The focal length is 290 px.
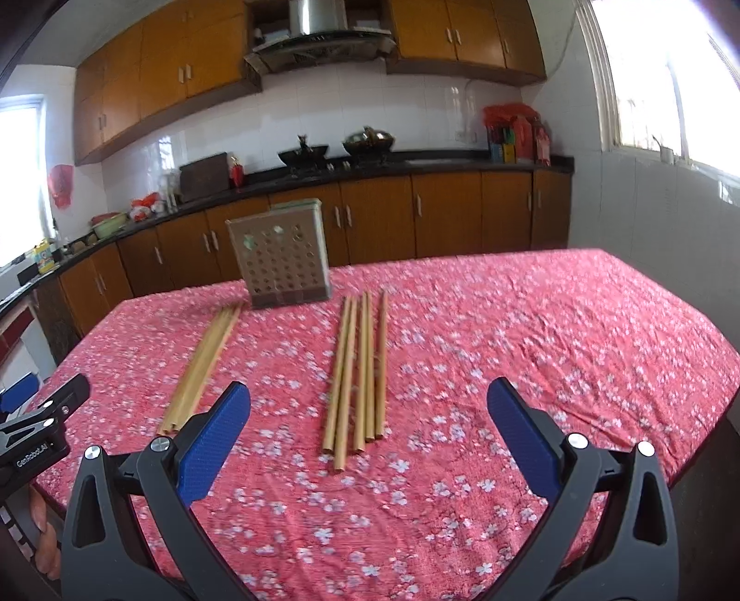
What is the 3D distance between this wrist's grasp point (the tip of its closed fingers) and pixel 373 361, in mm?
161

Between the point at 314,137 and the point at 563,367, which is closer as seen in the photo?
the point at 563,367

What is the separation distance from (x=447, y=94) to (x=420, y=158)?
1.886 feet

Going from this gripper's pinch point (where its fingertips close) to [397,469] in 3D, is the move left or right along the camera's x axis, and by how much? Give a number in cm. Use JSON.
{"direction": "right", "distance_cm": 2.0}

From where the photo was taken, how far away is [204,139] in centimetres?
157.6

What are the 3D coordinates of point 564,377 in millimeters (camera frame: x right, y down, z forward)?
(193, 76, 226)

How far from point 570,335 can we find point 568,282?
0.587 feet

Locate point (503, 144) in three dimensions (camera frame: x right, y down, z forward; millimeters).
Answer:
(952, -1106, 1643)

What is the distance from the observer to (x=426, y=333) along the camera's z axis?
0.326 metres

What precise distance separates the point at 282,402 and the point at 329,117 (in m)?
1.948

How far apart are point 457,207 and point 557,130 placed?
42.42 inches

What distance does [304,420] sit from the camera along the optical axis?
22.8 cm

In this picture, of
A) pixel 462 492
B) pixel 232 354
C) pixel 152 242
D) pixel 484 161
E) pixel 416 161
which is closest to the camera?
pixel 462 492

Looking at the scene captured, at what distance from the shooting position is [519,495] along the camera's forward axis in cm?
14.3

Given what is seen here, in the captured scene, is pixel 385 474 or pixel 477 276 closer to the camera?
pixel 385 474

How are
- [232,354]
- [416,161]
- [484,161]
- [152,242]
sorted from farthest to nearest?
[416,161] > [484,161] > [152,242] > [232,354]

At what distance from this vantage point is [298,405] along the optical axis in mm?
244

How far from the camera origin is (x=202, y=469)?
0.064 metres

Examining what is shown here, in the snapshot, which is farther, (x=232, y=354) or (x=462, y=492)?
(x=232, y=354)

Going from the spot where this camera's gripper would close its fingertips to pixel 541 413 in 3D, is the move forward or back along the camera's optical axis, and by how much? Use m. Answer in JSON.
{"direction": "back", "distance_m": 0.054}

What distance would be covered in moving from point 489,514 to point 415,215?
1479 mm

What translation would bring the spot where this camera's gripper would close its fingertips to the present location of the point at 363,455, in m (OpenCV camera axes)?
(-0.006, 0.080, 0.064)

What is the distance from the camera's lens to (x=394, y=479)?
6.85 inches

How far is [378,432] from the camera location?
20.6 centimetres

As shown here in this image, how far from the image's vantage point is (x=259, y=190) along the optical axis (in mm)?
1319

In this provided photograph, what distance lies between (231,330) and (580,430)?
0.427 metres

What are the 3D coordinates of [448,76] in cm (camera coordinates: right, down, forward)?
(58.2, -164.3, 155.7)
